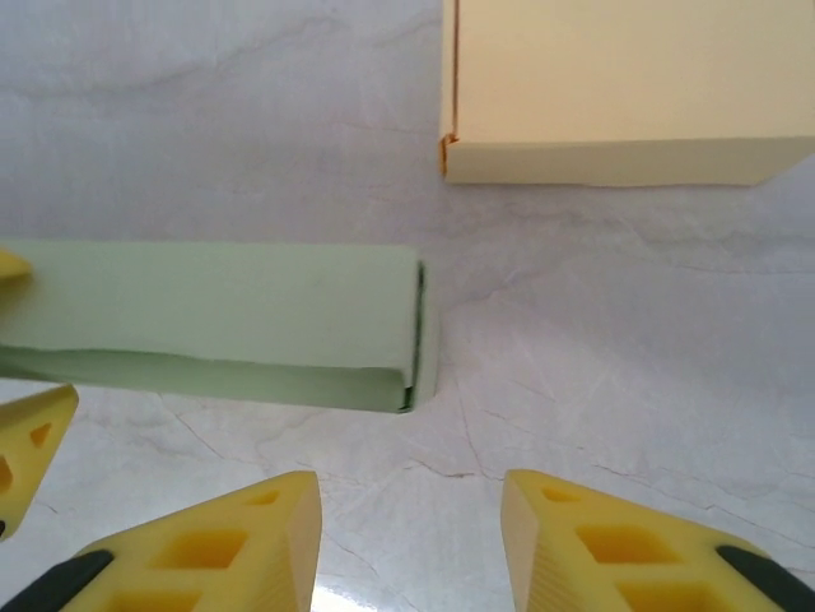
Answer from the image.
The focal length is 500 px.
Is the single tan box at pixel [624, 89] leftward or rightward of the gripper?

right

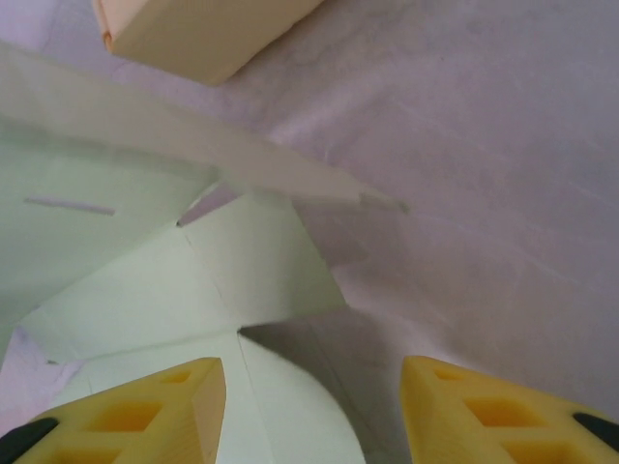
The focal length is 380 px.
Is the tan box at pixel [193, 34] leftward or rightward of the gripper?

left

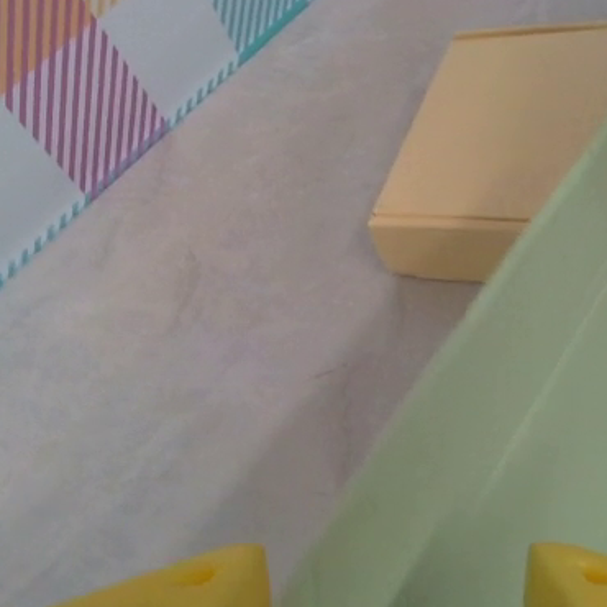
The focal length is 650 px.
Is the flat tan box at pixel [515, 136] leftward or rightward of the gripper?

right

